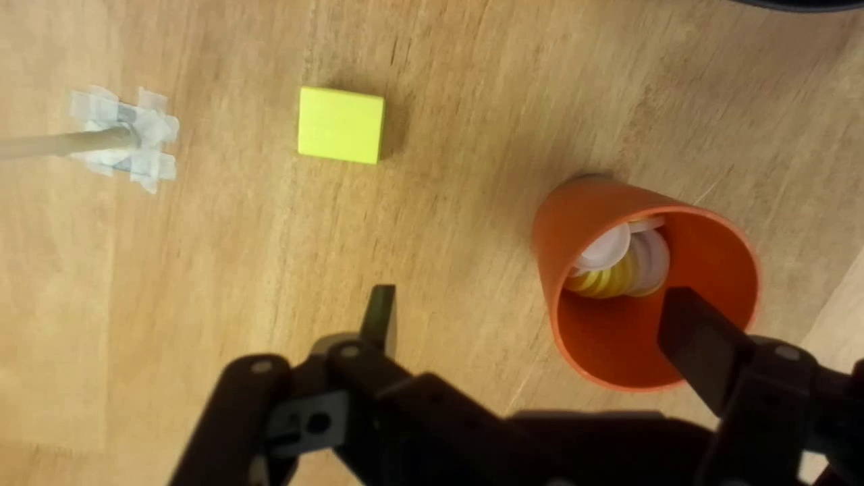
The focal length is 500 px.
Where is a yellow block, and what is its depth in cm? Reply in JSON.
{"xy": [340, 113], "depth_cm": 20.6}
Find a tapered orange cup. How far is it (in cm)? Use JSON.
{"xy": [604, 328], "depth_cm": 22.4}
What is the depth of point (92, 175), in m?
0.241
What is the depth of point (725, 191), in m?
0.253
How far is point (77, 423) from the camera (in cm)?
29.8
